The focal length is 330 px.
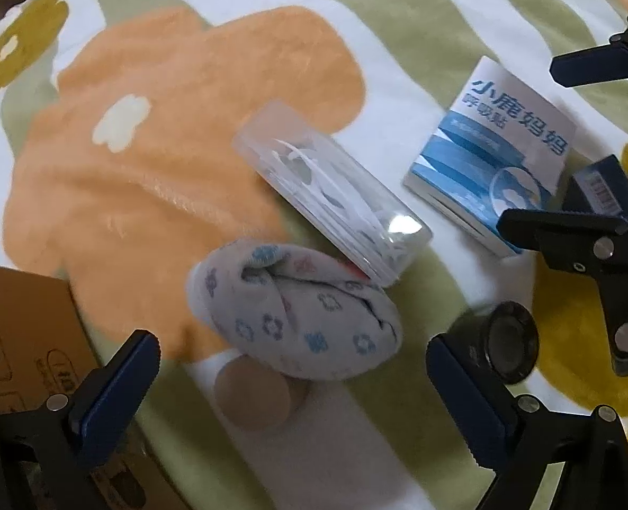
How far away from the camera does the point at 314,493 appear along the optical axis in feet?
0.404

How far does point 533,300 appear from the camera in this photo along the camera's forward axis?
14.2 cm

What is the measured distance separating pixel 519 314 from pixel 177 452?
0.174 metres

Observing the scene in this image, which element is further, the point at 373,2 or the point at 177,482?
the point at 373,2

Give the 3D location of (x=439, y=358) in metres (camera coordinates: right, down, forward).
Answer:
(0.041, 0.034, 0.097)

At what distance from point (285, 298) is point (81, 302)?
0.132m

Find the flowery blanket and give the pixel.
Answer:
(167,142)

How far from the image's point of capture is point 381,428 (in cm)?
13.2

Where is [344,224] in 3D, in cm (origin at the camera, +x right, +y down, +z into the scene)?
(1.1, -1.1, 11.9)

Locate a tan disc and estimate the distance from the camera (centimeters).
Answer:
[257,396], 12.4 centimeters

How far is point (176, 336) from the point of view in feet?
0.476

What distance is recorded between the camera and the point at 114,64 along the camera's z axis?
0.197m

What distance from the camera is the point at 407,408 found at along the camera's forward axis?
0.439 feet

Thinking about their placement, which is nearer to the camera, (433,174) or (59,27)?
(433,174)

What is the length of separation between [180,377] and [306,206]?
0.102 metres

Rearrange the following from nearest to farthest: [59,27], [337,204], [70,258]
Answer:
[337,204], [70,258], [59,27]

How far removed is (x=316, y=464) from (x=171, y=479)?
0.078 meters

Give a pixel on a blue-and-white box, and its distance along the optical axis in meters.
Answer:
(490, 152), 0.135 meters

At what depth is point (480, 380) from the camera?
2.99 inches

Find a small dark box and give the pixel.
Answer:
(604, 187)

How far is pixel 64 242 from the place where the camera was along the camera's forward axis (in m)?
0.163

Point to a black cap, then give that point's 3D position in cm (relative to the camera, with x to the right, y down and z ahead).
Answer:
(503,343), at (8.2, 3.8, 11.9)

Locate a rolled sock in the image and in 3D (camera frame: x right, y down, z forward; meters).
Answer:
[294,311], at (-0.007, 0.020, 0.114)
